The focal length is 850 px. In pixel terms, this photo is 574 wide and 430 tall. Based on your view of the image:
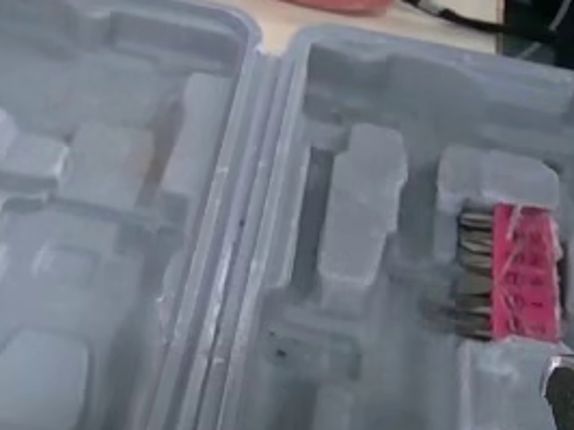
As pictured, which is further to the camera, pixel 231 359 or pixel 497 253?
pixel 497 253

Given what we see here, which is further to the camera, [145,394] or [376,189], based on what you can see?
[376,189]

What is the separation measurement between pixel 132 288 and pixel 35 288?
2.6 centimetres

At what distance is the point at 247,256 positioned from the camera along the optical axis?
22.4 cm

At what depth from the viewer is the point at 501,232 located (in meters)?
0.25

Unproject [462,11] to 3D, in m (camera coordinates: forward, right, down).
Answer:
(0.345, 0.066, -0.077)

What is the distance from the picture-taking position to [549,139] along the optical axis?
28.8cm

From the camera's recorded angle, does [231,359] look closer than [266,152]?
Yes

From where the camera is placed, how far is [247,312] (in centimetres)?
20.9

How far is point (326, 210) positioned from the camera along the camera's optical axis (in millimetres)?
242

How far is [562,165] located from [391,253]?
0.240ft

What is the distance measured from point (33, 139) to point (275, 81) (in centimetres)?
7.8

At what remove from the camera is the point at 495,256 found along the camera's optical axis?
241 millimetres

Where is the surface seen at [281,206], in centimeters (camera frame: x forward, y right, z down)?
(24.0, -0.2, -0.2)

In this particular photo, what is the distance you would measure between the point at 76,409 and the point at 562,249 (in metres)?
0.14

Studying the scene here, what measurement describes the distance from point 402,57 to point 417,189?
47 millimetres

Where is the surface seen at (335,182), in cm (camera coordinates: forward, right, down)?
(25.0, 1.3, -0.9)

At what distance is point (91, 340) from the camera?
21.1 centimetres

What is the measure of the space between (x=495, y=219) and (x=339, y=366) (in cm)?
6.6

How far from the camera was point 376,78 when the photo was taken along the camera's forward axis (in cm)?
28.4

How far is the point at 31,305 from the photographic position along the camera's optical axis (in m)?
0.21
